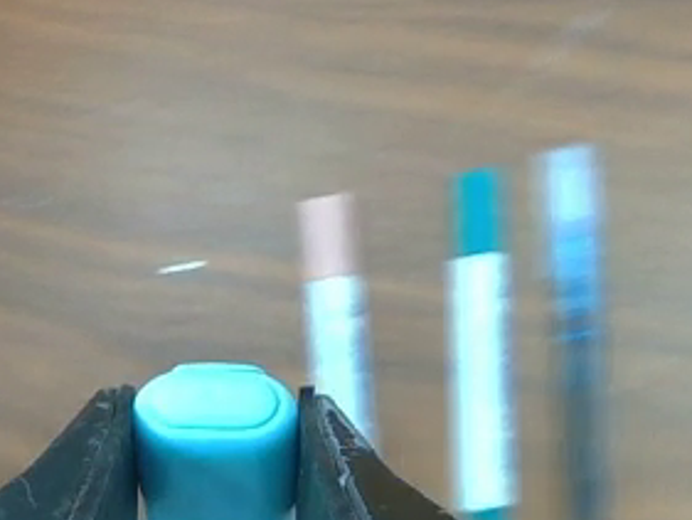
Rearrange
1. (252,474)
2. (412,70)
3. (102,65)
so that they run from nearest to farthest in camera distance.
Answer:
(252,474) → (412,70) → (102,65)

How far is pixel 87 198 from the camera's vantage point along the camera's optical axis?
15.19 inches

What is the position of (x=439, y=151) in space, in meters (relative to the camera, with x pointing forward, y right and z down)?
(0.359, 0.033, -0.039)

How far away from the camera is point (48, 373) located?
38.0cm

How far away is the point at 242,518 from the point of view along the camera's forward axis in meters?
0.138

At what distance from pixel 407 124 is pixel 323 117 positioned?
0.032 m

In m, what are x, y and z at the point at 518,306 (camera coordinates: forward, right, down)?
(0.345, 0.059, 0.016)

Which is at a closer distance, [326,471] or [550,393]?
[326,471]

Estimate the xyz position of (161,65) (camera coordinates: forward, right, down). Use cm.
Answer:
(38.6, -7.4, -7.8)

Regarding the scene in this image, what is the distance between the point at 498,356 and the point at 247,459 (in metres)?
0.219

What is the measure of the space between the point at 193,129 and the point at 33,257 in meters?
0.085

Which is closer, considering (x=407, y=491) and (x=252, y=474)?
(x=407, y=491)

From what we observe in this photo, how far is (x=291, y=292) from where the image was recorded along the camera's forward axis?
36.3cm

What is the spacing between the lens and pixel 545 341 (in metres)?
0.342

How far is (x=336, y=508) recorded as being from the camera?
0.097 m

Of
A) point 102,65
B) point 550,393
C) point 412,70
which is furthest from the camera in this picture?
point 102,65

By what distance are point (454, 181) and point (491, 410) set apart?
0.082m

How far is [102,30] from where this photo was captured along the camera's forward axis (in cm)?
39.4

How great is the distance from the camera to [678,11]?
34.8 cm

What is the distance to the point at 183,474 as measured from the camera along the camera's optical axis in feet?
0.430

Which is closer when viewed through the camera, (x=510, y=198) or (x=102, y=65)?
(x=510, y=198)

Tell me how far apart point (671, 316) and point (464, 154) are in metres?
0.089

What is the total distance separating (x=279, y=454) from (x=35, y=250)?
28.3 cm
